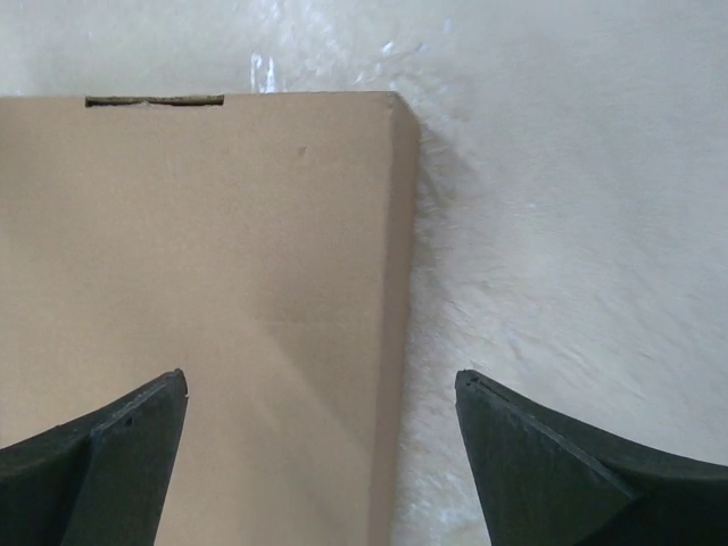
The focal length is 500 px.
Q: Check whether point (554,48) lies at a greater depth than point (66,76).
Options: No | Yes
A: No
Q: Check whether point (75,414) lies at a greater depth than point (97,458).
Options: No | Yes
A: Yes
Q: Check whether point (430,127) lies at a greater depth than point (338,474).
Options: Yes | No
A: Yes
Q: Tell me how far into the scene point (585,192) sits, measured from the camera.
Options: 369 mm | 207 mm
A: 207 mm
Q: Point (75,414) and point (430,127): distance?
Options: 392 mm | 199 mm | 771 mm | 1516 mm
A: 199 mm
